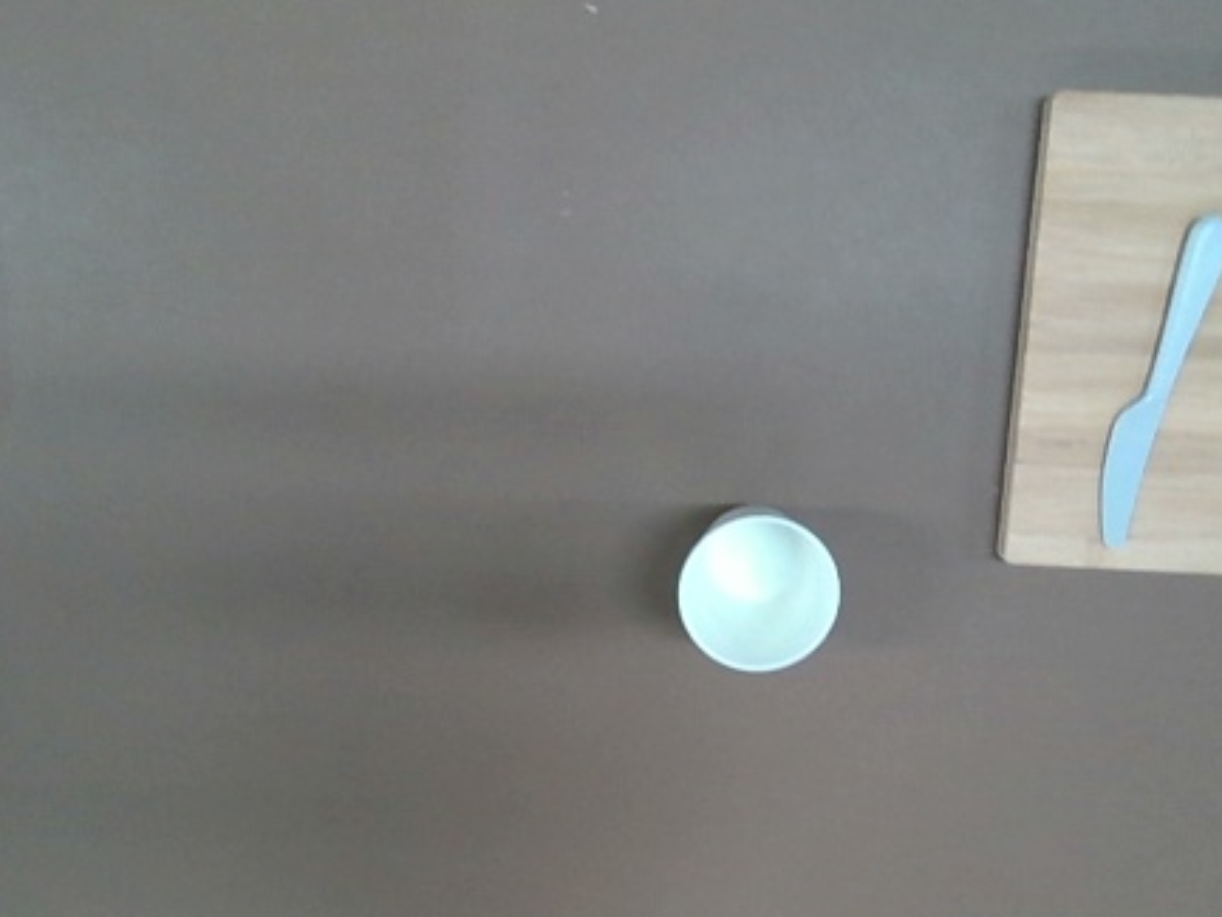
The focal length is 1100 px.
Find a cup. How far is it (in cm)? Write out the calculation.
Location: (762, 581)
Opposite edges: (700, 542), (818, 644)
Size in the image = √((818 − 700)² + (644 − 542)²) = 156 px
Physical size ≈ 7.7 cm
Distance = focal length × physical size / size in the image = 1100 × 7.7 / 156 = 54.3 cm
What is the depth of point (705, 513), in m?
0.593
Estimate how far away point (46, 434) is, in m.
0.591
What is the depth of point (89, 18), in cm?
54.5
